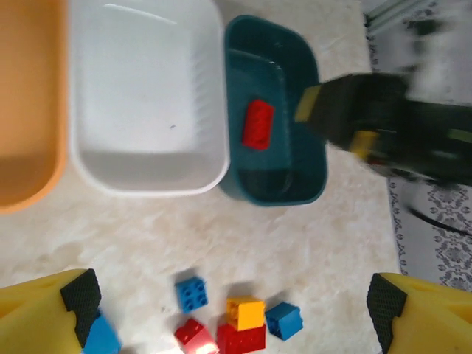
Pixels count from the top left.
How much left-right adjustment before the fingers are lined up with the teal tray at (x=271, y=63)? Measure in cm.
right: 5.9

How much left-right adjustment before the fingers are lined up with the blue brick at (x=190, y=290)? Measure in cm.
left: 4.9

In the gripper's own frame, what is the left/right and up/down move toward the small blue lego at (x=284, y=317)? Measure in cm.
right: 7.0 / down: 26.8

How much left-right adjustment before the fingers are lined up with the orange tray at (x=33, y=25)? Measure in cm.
left: 20.8

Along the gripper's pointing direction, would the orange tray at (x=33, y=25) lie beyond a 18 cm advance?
Yes

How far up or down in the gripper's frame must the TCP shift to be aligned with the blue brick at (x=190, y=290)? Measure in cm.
down: 19.1

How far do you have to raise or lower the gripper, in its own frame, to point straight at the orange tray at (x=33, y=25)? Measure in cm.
up: 8.5

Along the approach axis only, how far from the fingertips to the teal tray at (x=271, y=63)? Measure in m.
0.424

